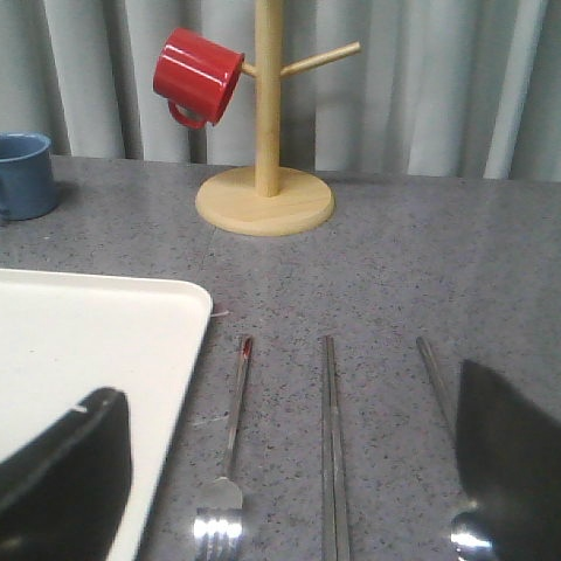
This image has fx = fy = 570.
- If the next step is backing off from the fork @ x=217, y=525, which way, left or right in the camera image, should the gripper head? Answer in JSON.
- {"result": "right"}
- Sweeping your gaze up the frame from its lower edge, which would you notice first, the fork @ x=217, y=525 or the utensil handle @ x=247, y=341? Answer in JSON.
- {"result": "the fork"}
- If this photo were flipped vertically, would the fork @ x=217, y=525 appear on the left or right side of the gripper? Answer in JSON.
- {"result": "left"}
